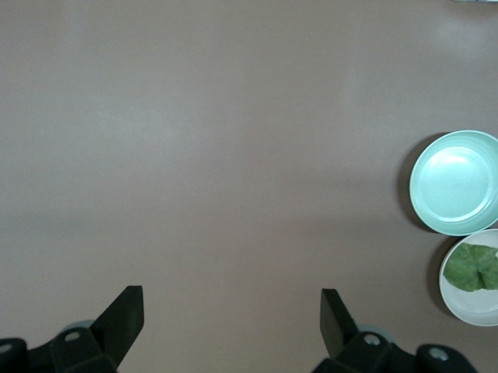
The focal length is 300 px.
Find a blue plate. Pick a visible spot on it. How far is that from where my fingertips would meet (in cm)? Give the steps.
Where the fingertips would meet: at (232, 303), depth: about 16.4 cm
Blue plate: at (454, 180), depth: about 57.4 cm
Forward = object depth - fingertip depth = 57.4 - 16.4 = 41.0 cm
Right of the fingertips: about 39.9 cm
Down from the fingertips: about -8.0 cm
Total distance = sqrt(forward^2 + right^2 + down^2) = sqrt(41.0^2 + 39.9^2 + (-8.0)^2) = 57.8 cm
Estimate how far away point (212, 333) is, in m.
0.617
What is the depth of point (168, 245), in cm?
59.3
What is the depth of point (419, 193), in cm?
57.2
